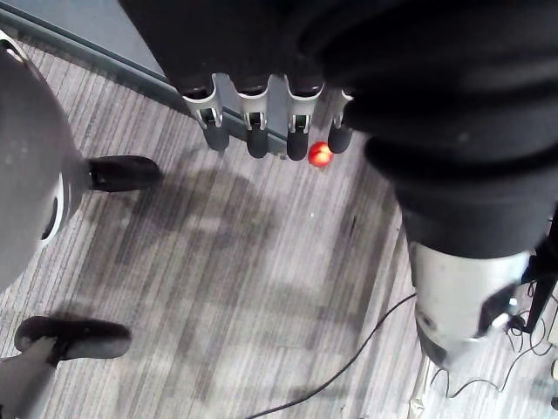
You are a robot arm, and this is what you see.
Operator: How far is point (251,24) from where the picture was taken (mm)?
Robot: about 71 mm
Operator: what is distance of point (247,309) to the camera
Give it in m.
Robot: about 0.64 m
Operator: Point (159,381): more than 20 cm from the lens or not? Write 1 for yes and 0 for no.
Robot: 1
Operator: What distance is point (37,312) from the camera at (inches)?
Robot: about 20 in
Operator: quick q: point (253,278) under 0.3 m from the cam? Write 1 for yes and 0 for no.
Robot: 0
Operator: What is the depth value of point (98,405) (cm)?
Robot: about 55 cm
